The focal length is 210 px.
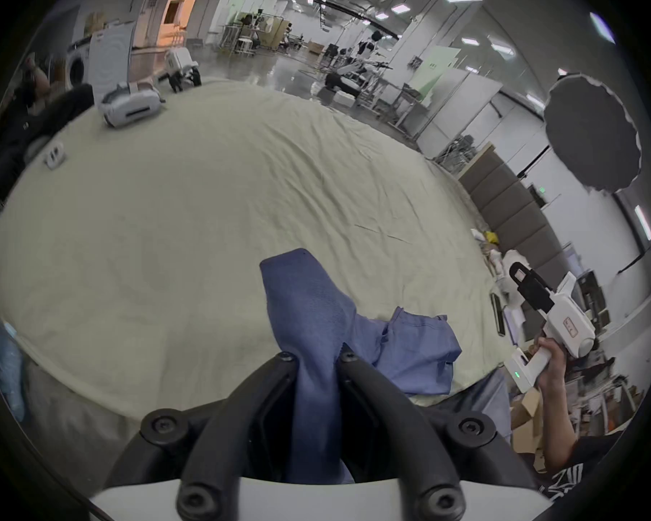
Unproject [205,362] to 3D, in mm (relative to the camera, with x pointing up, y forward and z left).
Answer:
(-122, 196, 140)

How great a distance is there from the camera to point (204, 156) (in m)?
0.34

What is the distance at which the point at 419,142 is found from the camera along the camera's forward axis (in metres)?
2.88

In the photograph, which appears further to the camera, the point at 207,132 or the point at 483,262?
the point at 483,262

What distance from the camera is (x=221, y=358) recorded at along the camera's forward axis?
8.16 inches

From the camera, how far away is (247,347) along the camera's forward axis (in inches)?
8.96

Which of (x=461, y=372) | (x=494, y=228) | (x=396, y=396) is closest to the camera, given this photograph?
(x=396, y=396)

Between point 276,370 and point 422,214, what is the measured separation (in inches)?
25.67

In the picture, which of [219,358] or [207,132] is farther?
[207,132]

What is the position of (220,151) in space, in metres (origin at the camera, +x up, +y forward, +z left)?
(0.236, 0.367, 0.228)

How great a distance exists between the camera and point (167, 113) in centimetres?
36.0

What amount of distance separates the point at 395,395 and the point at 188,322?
24.4 centimetres

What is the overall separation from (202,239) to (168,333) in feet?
0.46

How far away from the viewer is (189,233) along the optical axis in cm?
25.9

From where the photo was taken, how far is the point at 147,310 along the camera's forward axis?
18.8cm

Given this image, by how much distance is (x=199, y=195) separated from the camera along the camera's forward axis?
0.29 meters

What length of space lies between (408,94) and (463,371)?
404.7 cm

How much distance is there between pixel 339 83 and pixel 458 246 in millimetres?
3728

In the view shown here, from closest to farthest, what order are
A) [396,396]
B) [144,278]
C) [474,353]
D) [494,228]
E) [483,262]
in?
[396,396] → [144,278] → [474,353] → [483,262] → [494,228]

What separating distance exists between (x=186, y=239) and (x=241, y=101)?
1.955 feet

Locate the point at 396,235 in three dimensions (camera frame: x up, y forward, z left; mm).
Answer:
(59, 472, -170)

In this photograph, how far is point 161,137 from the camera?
315mm

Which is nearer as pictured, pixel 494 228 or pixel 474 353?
pixel 474 353
